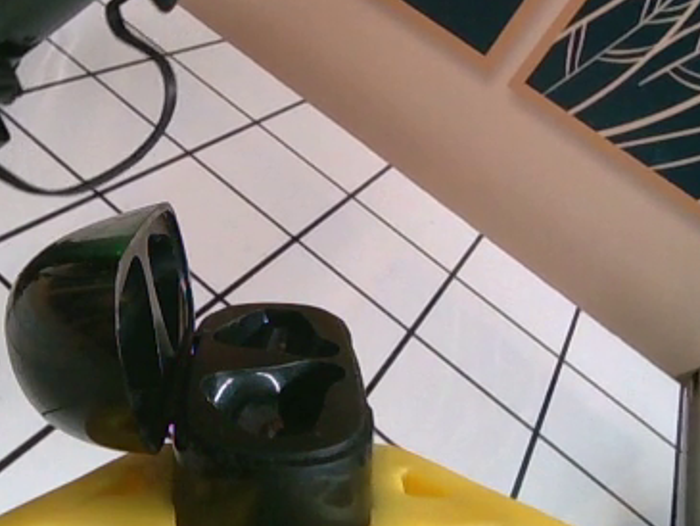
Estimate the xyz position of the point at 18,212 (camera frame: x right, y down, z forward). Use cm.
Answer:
(-18.6, -2.8, 40.5)

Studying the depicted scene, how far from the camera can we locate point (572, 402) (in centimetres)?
56.1

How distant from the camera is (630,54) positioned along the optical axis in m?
0.65

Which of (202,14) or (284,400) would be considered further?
(202,14)

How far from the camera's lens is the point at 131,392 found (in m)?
0.07

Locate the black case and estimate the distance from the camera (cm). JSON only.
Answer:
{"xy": [269, 455], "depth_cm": 6.9}

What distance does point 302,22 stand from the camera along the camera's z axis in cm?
73.8

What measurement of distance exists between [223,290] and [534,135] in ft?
1.22

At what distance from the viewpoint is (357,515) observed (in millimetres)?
74

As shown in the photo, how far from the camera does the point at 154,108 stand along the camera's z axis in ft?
1.82

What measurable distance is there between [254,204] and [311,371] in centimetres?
45.7

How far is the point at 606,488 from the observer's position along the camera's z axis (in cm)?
51.0

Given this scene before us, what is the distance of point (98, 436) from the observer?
0.243ft

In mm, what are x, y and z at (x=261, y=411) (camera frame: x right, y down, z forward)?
(-10, 16, 82)

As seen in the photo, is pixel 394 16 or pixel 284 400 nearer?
pixel 284 400

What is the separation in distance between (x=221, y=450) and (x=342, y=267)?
1.524ft

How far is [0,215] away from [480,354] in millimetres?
329

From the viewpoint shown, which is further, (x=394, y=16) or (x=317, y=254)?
(x=394, y=16)
